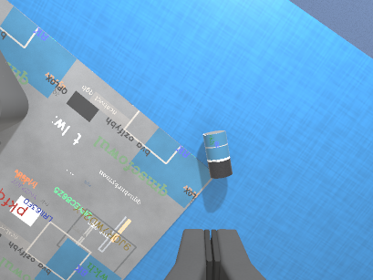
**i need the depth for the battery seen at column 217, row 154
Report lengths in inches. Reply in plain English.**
In this image, the depth of the battery seen at column 217, row 154 is roughly 12.6 in.

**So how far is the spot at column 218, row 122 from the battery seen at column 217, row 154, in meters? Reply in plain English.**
The spot at column 218, row 122 and the battery seen at column 217, row 154 sit about 0.043 m from each other.

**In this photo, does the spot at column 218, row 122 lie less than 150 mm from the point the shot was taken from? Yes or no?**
No

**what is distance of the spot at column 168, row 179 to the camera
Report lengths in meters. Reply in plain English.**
In camera coordinates, the spot at column 168, row 179 has a depth of 0.355 m.

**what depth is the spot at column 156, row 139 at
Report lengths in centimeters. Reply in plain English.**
The camera sees the spot at column 156, row 139 at a depth of 34.9 cm.

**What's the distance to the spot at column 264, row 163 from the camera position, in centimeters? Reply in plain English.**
The camera sees the spot at column 264, row 163 at a depth of 34.7 cm.

